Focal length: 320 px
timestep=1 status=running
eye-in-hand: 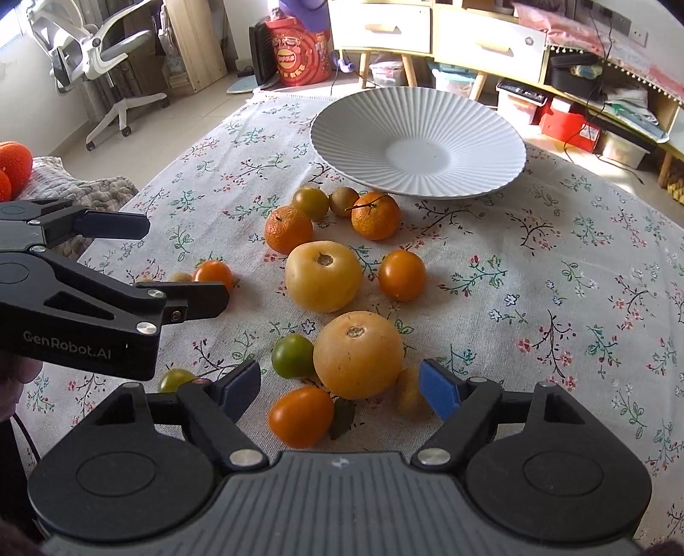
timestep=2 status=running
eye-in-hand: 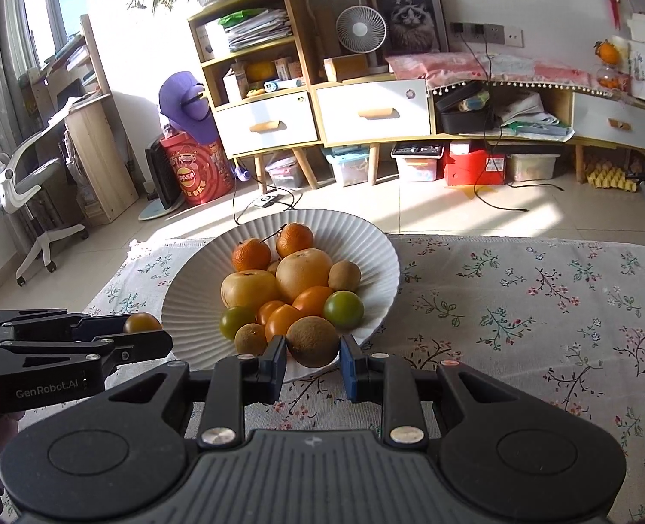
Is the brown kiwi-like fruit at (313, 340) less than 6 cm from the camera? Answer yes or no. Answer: No.
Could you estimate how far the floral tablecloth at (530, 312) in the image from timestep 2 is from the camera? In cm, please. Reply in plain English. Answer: Around 22.0 cm.
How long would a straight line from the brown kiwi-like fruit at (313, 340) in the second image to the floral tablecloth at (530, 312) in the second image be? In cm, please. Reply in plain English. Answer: Around 19.7 cm, point to point.
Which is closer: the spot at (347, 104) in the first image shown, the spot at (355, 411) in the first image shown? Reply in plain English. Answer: The spot at (355, 411) in the first image shown, by the look of it.
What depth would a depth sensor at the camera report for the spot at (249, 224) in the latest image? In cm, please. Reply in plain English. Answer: 33.4 cm or so.
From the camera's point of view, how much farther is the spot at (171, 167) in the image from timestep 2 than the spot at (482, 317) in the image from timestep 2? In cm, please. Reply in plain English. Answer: I'd say 102.6 cm.
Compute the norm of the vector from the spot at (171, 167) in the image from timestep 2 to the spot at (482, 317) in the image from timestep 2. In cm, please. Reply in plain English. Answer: My estimate is 137.4 cm.
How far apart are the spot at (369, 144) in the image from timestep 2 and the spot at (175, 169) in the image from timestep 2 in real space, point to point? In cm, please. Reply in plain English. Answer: Somewhere around 82.0 cm.
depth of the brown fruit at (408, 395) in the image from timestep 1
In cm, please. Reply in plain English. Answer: That's 15.4 cm.
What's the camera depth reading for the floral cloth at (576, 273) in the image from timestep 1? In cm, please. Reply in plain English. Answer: Around 20.4 cm.
